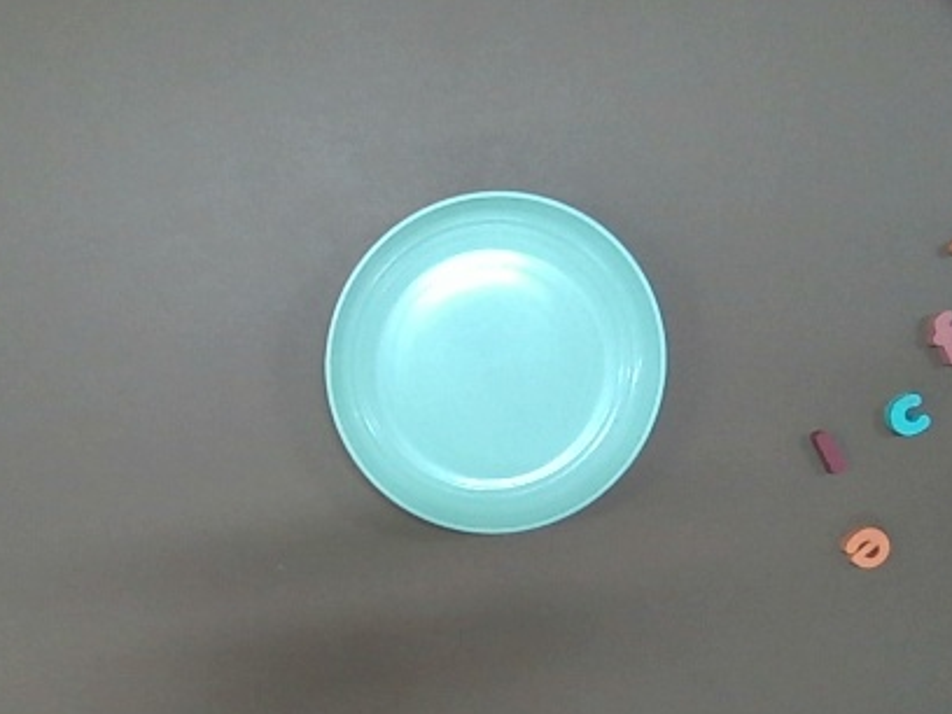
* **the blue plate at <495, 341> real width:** 19 centimeters.
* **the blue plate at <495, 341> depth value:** 54 centimeters.
